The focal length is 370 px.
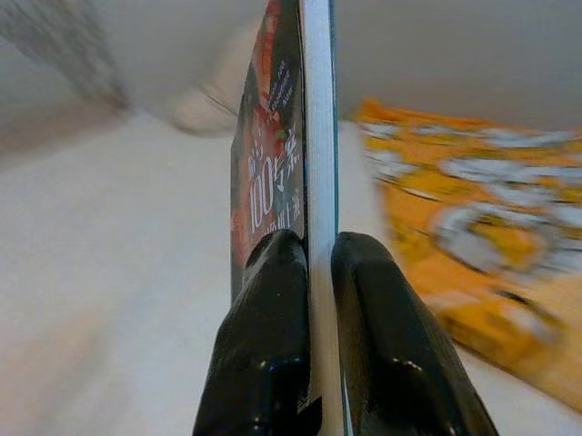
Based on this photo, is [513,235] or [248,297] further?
[513,235]

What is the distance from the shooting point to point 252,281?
78 mm

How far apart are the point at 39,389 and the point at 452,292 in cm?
39.4

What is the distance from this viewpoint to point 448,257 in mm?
448

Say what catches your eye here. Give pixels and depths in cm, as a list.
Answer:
- book (291, 136): 11.3 cm

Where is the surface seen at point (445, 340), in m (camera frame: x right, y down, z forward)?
(0.027, 0.022, 0.065)

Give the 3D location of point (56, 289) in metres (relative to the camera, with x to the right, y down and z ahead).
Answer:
(-0.273, 0.085, 0.425)

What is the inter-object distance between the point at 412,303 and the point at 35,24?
46.83 inches

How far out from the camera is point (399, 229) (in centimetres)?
52.3

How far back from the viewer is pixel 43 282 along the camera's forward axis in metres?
0.437

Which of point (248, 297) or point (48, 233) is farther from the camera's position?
point (48, 233)

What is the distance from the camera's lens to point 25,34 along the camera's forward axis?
89.3 centimetres

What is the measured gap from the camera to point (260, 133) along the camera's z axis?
16.6cm

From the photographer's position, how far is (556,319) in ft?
1.023

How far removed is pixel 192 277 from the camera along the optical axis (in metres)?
0.444

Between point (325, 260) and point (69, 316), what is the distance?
0.390 meters

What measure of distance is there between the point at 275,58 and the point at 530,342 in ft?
1.029
